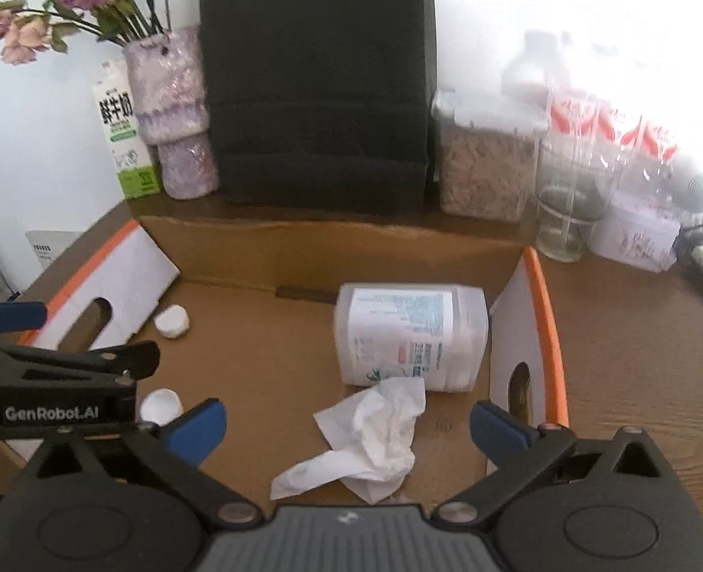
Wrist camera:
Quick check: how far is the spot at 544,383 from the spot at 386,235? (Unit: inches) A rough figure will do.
6
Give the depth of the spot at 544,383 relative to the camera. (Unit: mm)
159
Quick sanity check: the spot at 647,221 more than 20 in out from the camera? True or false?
false
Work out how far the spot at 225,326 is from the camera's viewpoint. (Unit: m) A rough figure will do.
0.29
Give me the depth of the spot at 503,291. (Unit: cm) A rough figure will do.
26
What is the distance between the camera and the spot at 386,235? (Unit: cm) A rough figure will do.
25
